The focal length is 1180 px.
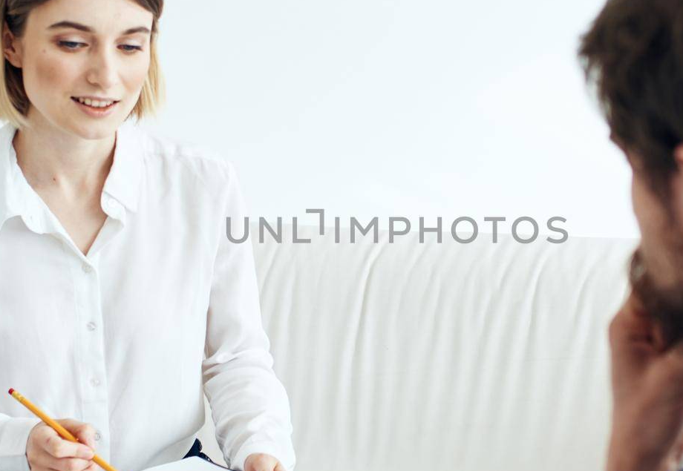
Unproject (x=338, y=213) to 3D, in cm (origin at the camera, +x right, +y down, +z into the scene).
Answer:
(-1, -5, 289)

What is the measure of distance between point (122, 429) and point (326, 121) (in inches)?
57.0

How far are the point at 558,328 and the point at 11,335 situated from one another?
92 centimetres

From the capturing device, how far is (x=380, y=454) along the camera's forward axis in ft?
6.63

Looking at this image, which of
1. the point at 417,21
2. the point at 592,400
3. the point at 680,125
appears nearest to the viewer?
the point at 680,125

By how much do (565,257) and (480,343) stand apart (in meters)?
0.22

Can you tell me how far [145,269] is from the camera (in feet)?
5.20

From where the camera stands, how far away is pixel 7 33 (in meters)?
1.54

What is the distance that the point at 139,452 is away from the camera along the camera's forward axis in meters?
1.57

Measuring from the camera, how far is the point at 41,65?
1478mm

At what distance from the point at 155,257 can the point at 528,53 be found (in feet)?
4.60

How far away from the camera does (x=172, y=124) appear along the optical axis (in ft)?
9.75

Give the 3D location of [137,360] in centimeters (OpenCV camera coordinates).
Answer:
(-27, 16, 156)

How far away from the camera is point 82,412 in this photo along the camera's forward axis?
1542 millimetres

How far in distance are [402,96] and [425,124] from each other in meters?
0.09

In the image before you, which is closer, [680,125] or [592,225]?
[680,125]

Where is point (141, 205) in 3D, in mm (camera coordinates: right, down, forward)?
(-272, -42, 1618)

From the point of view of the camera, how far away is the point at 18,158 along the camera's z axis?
160 centimetres

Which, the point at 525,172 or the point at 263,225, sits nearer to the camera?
the point at 263,225

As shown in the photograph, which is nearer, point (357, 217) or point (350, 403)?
point (350, 403)

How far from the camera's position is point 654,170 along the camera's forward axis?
31.9 inches

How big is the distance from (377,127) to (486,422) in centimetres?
106

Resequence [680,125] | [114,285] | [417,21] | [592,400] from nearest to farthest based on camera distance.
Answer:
1. [680,125]
2. [114,285]
3. [592,400]
4. [417,21]
